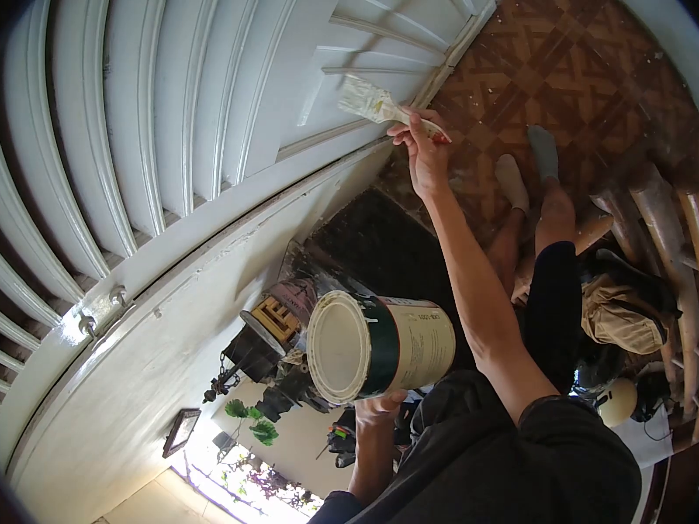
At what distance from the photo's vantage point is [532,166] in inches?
29.85

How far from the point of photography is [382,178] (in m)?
1.192

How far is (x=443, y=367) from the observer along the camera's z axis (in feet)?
0.870

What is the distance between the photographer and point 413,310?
264 mm

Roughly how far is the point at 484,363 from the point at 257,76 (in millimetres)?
463

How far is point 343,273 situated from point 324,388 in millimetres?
639

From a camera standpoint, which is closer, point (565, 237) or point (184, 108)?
point (184, 108)

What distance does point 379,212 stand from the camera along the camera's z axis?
1121 millimetres

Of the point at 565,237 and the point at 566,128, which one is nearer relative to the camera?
the point at 565,237

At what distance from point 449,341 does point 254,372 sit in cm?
67.9

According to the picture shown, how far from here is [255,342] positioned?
2.462 ft

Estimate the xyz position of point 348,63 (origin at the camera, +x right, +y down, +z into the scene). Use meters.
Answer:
(-0.004, -0.322, 0.350)

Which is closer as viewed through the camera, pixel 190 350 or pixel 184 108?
pixel 184 108

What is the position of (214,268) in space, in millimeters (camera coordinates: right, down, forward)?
(-256, 13, 462)

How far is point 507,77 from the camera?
645 millimetres

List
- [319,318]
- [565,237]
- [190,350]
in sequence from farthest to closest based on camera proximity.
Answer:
[190,350]
[565,237]
[319,318]

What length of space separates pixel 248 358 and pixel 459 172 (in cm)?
101.9

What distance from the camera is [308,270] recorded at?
81.8 centimetres

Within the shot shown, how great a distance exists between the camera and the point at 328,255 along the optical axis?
37.04 inches

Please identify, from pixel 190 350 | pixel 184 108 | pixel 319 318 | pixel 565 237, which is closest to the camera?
pixel 184 108

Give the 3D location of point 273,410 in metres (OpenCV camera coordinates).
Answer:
(-0.522, 1.018, 1.586)

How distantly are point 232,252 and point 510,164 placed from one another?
36.80 inches

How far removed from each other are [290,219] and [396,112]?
1.282ft
